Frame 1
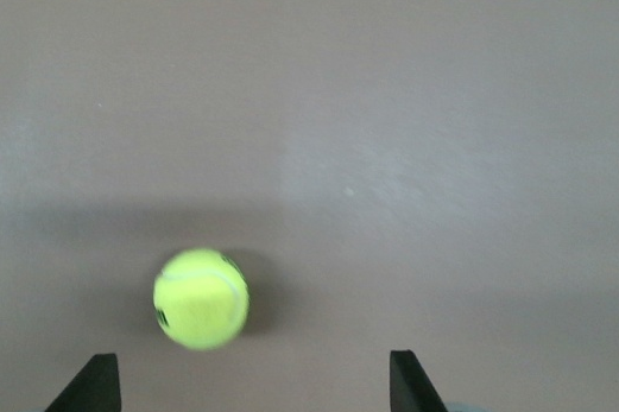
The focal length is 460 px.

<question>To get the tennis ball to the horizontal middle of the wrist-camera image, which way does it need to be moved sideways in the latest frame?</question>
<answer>right</answer>
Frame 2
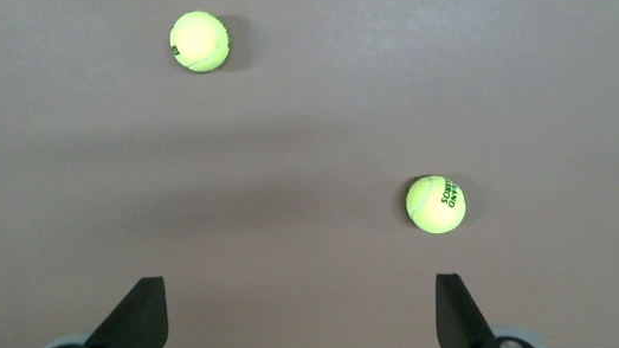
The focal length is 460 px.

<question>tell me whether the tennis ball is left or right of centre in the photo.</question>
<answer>left</answer>
